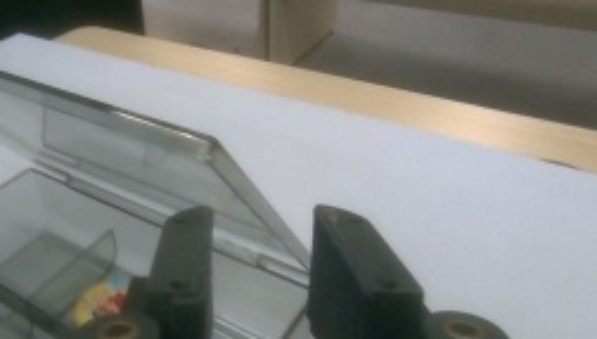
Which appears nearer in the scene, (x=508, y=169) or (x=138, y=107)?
(x=508, y=169)

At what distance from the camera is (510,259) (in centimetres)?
29.9

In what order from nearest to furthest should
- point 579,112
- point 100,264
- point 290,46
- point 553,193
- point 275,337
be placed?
1. point 275,337
2. point 100,264
3. point 553,193
4. point 579,112
5. point 290,46

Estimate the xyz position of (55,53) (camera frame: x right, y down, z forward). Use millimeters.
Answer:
(-249, -120, 508)

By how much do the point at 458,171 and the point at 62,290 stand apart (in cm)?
26.3

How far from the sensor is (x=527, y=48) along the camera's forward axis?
225.9 centimetres

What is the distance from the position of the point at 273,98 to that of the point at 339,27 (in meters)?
2.060

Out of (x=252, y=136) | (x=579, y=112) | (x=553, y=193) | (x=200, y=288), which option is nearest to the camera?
(x=200, y=288)

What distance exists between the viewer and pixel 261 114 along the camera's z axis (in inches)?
16.49

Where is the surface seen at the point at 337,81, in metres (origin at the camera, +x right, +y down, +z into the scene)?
(0.035, -0.084, 0.519)

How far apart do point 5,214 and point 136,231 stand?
0.260ft

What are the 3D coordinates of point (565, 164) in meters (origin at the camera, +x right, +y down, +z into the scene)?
(0.194, -0.002, 0.417)

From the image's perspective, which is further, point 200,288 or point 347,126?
point 347,126

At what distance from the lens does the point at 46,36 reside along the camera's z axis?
103.1 cm

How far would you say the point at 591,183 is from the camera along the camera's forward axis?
362mm

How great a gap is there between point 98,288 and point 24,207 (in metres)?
0.070

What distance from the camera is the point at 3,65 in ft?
1.587

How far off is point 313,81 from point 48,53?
27.2 centimetres

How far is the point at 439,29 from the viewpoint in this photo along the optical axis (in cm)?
240.4

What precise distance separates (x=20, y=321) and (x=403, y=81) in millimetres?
1874

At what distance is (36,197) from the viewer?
27.9 cm

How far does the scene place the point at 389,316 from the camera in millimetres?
73

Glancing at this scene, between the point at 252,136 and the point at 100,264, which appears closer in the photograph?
the point at 100,264
